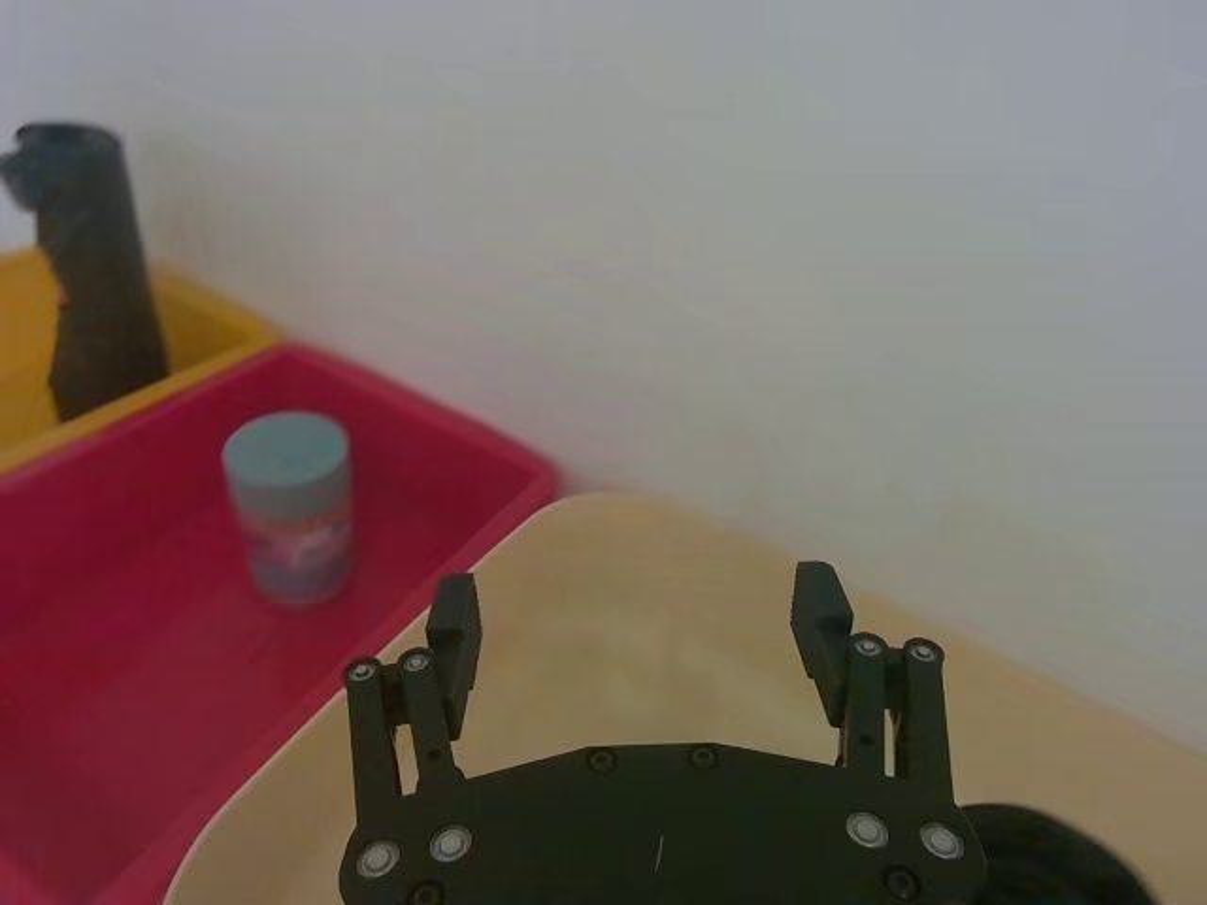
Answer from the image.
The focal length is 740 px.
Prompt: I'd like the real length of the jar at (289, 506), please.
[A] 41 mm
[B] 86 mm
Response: [B]

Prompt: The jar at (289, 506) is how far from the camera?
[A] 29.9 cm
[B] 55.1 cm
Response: [A]

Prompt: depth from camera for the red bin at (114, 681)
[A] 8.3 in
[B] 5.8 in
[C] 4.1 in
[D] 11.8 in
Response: [D]

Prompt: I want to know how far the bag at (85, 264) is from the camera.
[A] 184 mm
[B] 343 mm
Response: [B]

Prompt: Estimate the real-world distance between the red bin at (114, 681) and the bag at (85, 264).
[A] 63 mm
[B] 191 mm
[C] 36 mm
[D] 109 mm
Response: [B]

